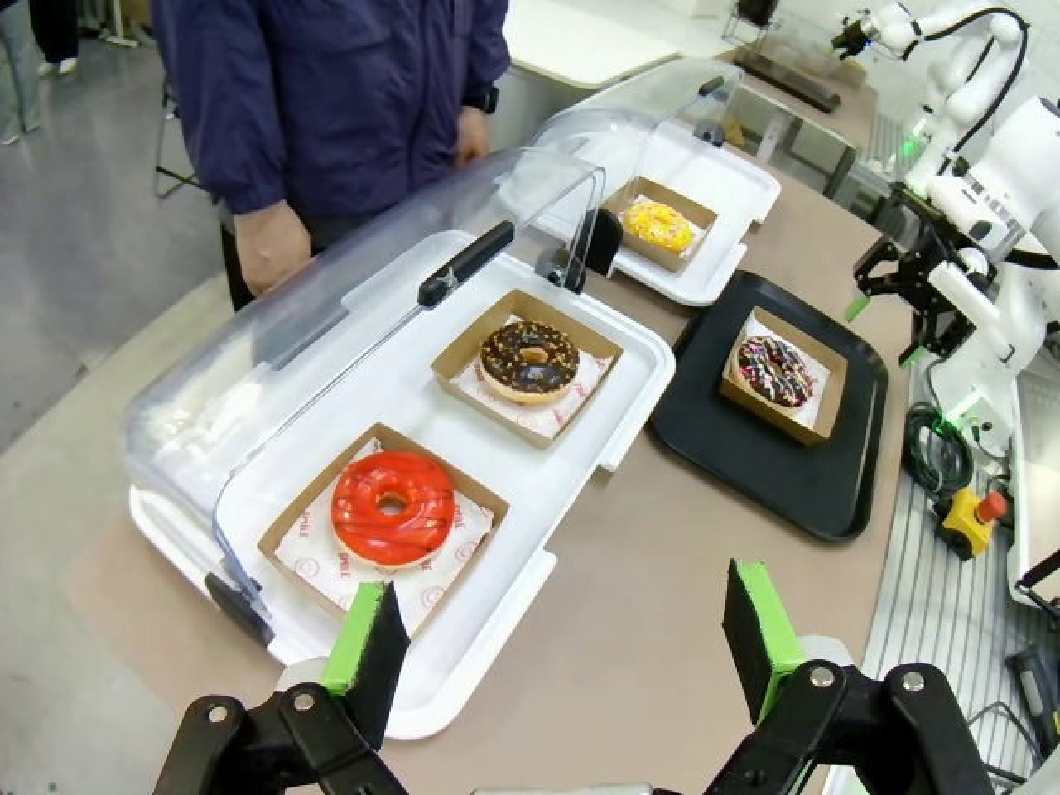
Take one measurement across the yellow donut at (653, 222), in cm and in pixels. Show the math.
Real size ≈ 9.3 cm
Edges: (627, 209), (691, 241)
Size in the image = √((691 - 627)² + (241 - 209)²) = 72 px
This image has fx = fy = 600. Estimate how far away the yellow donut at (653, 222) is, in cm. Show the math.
Depth = focal length · real size / size in the image = 600 · 9.3 / 72 = 77.5 cm
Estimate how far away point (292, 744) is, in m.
0.084
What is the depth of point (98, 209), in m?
1.756
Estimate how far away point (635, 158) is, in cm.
69.0
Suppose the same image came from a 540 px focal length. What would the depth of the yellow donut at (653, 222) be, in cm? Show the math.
Depth = focal length · real size / size in the image = 540 · 9.3 / 72 = 69.8 cm
